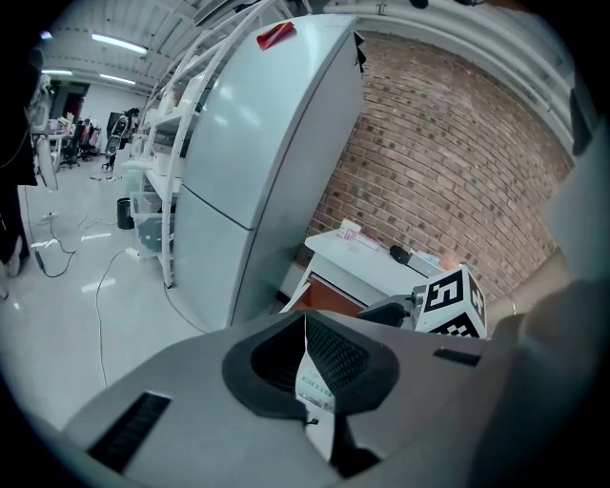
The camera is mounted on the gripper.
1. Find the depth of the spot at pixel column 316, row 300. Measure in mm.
451
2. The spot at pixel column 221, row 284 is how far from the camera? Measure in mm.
490
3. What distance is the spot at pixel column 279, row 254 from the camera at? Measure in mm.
713
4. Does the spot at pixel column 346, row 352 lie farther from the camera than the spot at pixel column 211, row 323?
nope
